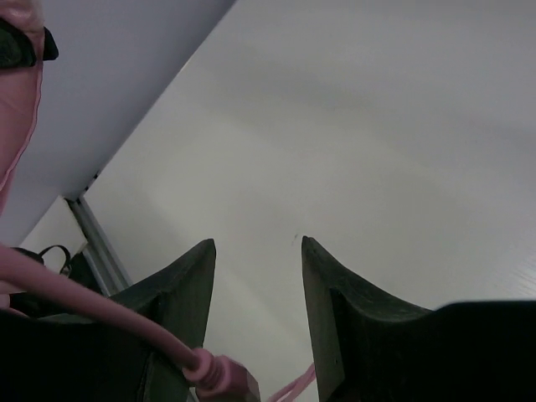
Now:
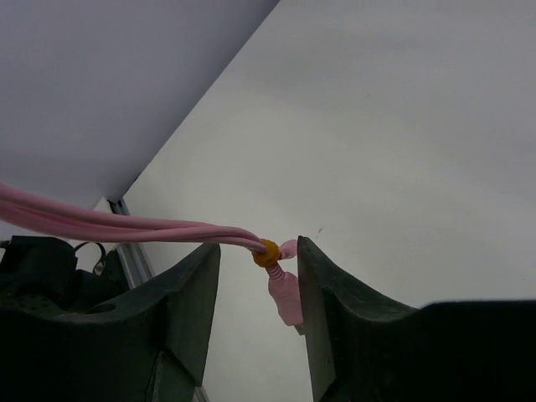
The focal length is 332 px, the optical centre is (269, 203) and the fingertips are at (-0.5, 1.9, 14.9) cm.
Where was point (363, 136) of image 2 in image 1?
[328, 146]
